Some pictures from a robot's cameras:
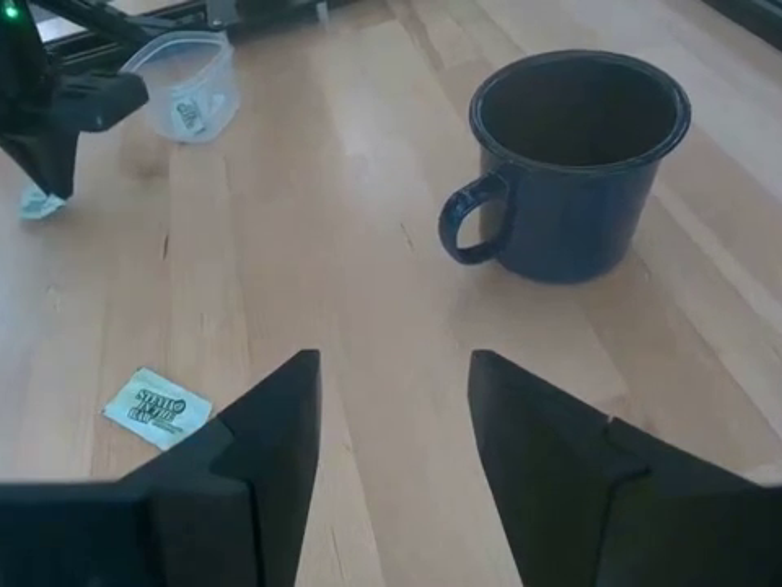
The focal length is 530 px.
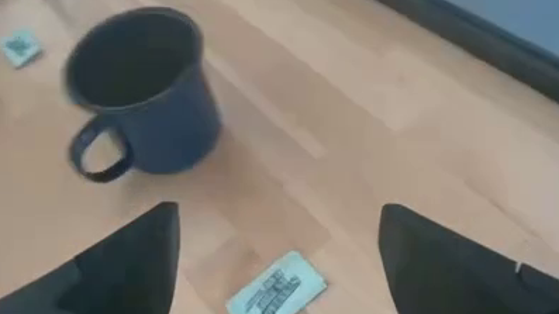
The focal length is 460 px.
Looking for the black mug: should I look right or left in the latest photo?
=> left
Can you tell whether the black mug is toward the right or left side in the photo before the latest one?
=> right
